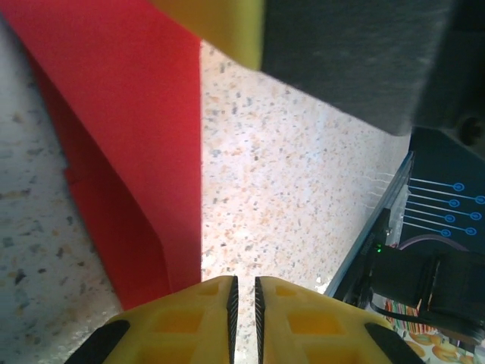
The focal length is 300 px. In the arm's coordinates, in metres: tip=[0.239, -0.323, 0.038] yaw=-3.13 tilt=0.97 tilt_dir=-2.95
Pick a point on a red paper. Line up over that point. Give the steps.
Red paper: pixel (120, 62)
Where the gripper would land: (189, 263)
Offset right in the image ≈ -0.016 m
Offset up in the image ≈ 0.067 m
Image right, in the arm's axes = (cos(yaw), sin(yaw)) = (cos(-3.13), sin(-3.13)) = (-1.000, -0.012)
Image up, in the arm's axes = (-sin(yaw), cos(yaw)) = (0.012, -1.000)
Move = offset right × image right + offset up × image up = -0.016 × (-1.000, -0.012) + 0.067 × (0.012, -1.000) = (0.017, -0.067) m
New position = tip + move = (0.239, -0.323) + (0.017, -0.067) = (0.256, -0.390) m
Length of the move = √(0.017² + (-0.067)²) = 0.069 m
Lined up to begin with (within 0.02 m)? 0.069 ≥ 0.02, so no
